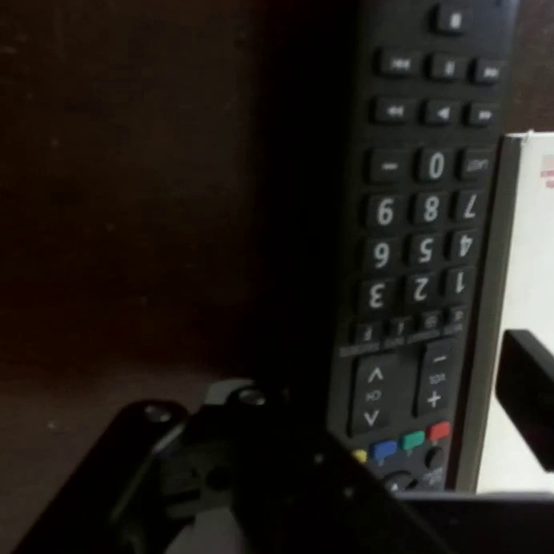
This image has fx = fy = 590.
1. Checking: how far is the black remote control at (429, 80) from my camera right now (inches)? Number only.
5
